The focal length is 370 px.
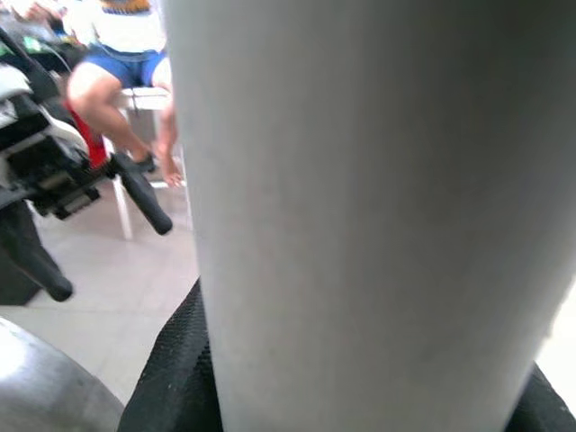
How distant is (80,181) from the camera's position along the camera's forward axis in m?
0.255

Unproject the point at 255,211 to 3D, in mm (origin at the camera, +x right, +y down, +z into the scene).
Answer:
(-5, 0, 50)

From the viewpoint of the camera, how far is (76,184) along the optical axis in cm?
25.4

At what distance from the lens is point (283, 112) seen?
4.4 centimetres

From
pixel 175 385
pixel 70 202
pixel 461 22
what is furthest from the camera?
pixel 70 202

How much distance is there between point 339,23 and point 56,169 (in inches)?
10.51

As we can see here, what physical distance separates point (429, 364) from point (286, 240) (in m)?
0.029

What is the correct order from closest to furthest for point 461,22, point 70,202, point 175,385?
point 461,22 → point 175,385 → point 70,202

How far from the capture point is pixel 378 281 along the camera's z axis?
0.050 meters

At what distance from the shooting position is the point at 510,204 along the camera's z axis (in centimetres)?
4.6

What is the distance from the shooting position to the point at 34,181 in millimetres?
247

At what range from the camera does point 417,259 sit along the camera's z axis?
0.048 meters

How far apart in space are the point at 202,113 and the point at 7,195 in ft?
0.851

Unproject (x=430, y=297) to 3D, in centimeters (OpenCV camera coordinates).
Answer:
(2.0, 1.2, 5.0)

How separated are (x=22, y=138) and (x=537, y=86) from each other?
0.909 ft

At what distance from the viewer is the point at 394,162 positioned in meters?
0.044

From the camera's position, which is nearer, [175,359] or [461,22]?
[461,22]

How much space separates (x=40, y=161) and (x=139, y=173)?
0.063 m

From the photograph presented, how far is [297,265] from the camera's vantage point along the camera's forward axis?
0.168ft

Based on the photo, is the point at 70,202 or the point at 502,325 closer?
the point at 502,325

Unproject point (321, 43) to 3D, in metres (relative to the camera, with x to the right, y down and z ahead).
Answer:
(0.004, -0.019, 0.041)

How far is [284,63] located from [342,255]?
2.5cm

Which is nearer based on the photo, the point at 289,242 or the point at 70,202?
the point at 289,242
